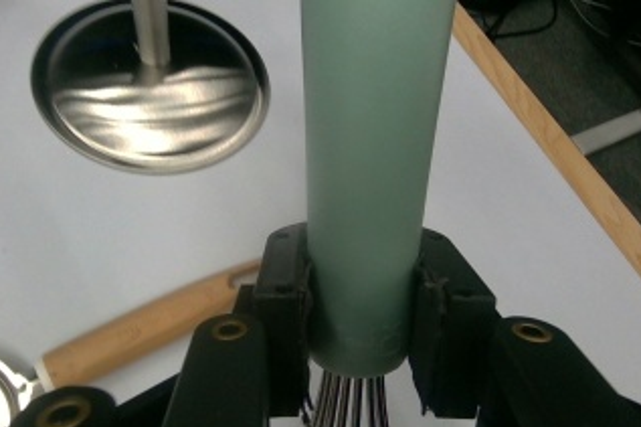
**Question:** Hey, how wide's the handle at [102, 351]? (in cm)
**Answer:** 2.1 cm.

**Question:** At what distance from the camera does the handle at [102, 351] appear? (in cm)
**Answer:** 20.2 cm.

